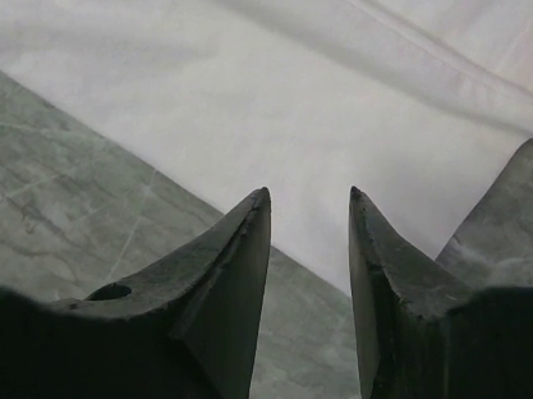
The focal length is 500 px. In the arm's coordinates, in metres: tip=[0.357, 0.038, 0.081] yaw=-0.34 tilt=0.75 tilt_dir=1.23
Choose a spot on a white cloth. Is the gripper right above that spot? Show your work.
White cloth: at (306, 18)
Going straight down, the gripper lands at: (315, 164)
Gap right in the picture ≈ -0.004 m
Gap up in the picture ≈ 0.061 m
Picture right, in the arm's axes = (cos(yaw), sin(yaw)) = (cos(-0.34), sin(-0.34)) = (0.943, -0.333)
Picture up, in the arm's axes = (-sin(yaw), cos(yaw)) = (0.333, 0.943)
Move = gap right × picture right + gap up × picture up = -0.004 × (0.943, -0.333) + 0.061 × (0.333, 0.943) = (0.017, 0.059) m
Goal = tip + move = (0.357, 0.038) + (0.017, 0.059) = (0.374, 0.097) m
Length of the move = √(0.017² + 0.059²) = 0.061 m
Lined up (within 0.02 m)? 0.061 ≥ 0.02, so no
